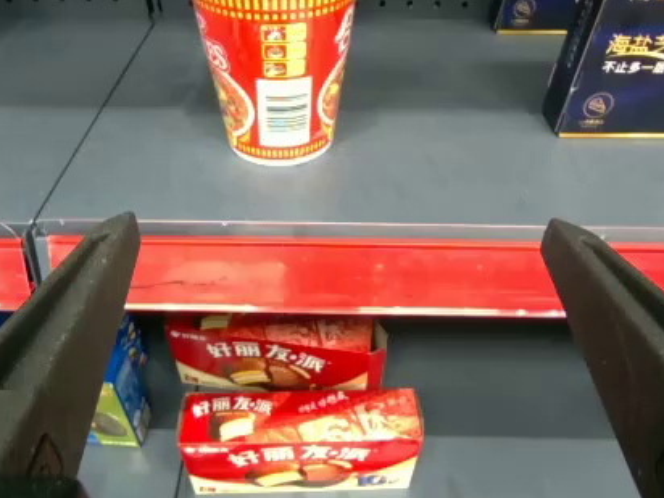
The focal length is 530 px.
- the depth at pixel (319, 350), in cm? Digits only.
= 56.9
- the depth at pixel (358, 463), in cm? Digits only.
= 52.8
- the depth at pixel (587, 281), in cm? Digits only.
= 10.7
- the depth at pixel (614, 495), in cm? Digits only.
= 57.6
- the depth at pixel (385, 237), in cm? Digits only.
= 27.7
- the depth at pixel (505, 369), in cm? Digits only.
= 66.8
